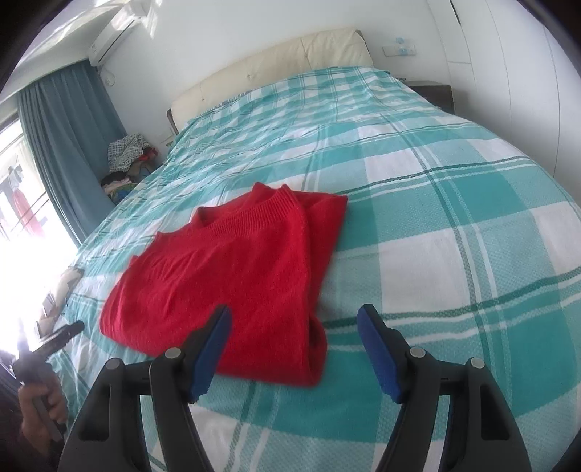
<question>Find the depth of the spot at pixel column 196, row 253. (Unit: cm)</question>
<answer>27.1 centimetres</answer>
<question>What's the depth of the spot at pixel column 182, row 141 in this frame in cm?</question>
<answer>140.1 centimetres</answer>
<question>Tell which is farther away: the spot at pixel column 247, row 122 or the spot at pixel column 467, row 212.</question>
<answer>The spot at pixel column 247, row 122</answer>
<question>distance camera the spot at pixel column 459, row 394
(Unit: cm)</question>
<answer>5.0 centimetres</answer>
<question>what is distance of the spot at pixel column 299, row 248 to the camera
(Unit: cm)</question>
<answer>21.2 centimetres</answer>
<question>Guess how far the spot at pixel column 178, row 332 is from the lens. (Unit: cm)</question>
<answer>19.2 centimetres</answer>
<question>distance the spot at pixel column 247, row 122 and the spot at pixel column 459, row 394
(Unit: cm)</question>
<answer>135.5 centimetres</answer>
